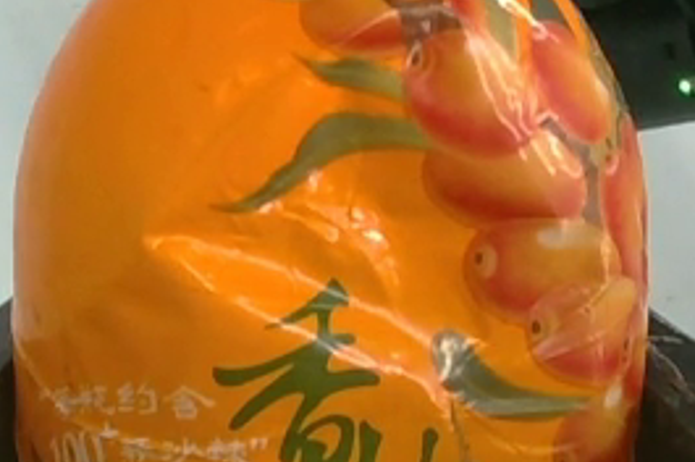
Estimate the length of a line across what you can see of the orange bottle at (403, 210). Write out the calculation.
True size ~ 6.1 cm
Endpoints: (17, 210), (641, 210)
Size in the image = 641 - 17 = 624 px
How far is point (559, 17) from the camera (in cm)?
10.1
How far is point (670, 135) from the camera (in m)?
0.702
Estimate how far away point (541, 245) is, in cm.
9.2
